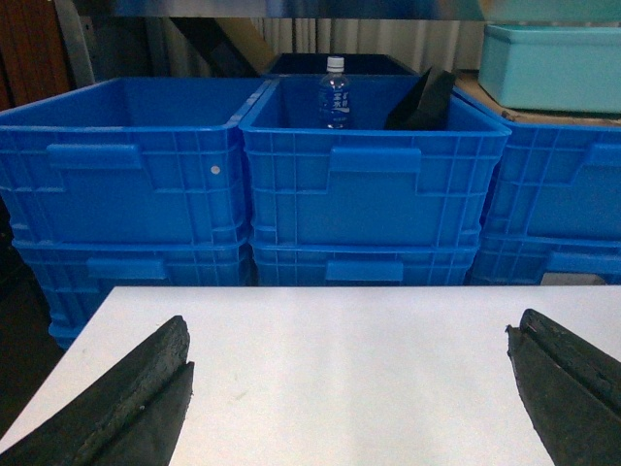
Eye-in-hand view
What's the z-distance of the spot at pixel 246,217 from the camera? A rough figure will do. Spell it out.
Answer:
Five hundred thirty-six millimetres.
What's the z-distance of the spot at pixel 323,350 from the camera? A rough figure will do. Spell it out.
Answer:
Four hundred thirty-seven millimetres.
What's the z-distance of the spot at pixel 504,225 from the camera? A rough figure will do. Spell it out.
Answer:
Five hundred fifty-two millimetres.
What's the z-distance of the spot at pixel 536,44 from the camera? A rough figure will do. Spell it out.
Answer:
Five hundred seventeen millimetres.
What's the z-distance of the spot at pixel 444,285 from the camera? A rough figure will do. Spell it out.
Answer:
Five hundred fifty-nine millimetres.
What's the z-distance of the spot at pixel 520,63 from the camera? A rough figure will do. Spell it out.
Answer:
Five hundred thirty-three millimetres.
